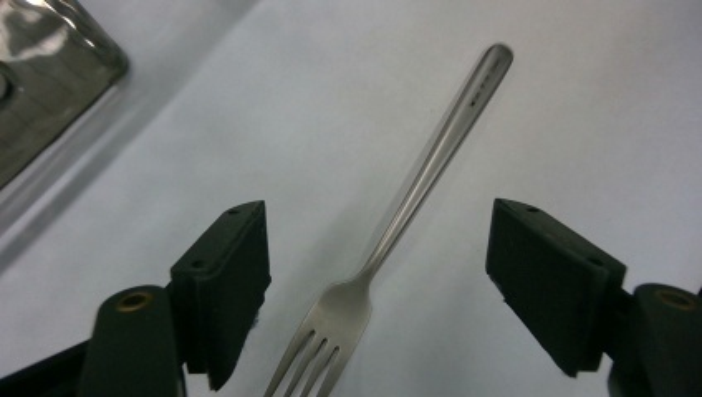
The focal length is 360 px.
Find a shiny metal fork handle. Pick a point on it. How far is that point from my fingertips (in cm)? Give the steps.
Where the fingertips would meet: pixel (381, 222), depth ≈ 11.4 cm
Shiny metal fork handle: pixel (495, 62), depth ≈ 17.1 cm
Forward = object depth − fingertip depth = 17.1 − 11.4 = 5.7 cm
Right of the fingertips ≈ 6.0 cm
Down from the fingertips ≈ -7.3 cm
Straight-line distance = √(forward² + right² + down²) = √(5.7² + 6.0² + (-7.3)²) = 11.0 cm
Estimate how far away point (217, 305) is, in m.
0.067
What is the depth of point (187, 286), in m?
0.065
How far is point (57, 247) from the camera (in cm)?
14.6
